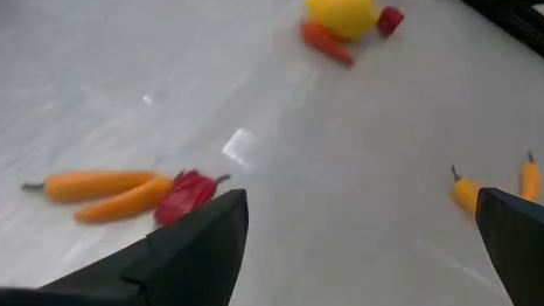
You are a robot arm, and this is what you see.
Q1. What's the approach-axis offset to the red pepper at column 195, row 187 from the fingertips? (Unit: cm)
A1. 9.8 centimetres.

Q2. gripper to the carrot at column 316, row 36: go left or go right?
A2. Left.

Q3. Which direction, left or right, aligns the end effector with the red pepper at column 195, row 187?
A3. Left.

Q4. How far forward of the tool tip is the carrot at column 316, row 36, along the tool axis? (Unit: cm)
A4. 25.1 centimetres.

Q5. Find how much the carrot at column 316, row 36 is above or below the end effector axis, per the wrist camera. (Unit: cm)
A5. 3.1 centimetres up.

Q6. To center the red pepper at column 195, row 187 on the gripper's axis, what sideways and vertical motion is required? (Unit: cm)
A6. 8.5 centimetres left, then 4.1 centimetres down.

